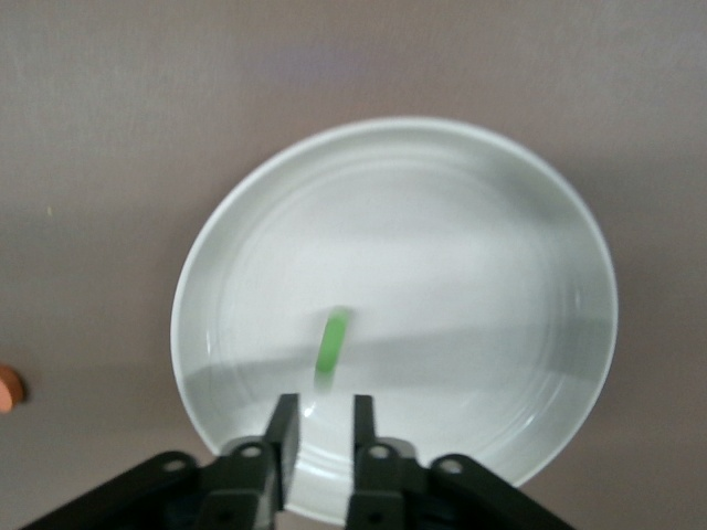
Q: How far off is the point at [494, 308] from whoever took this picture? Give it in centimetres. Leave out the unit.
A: 20.8
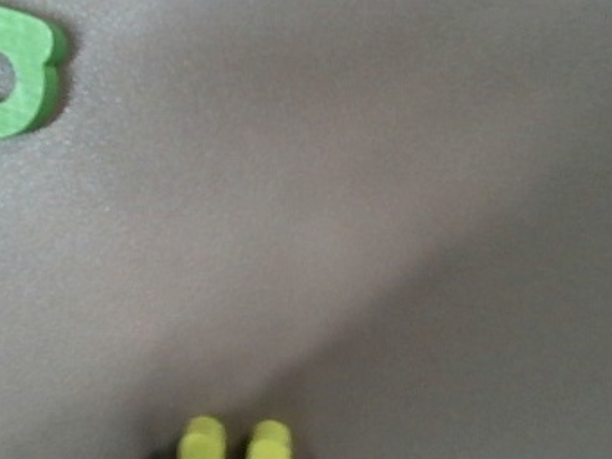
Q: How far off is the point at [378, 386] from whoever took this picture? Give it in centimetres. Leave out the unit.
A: 15.0
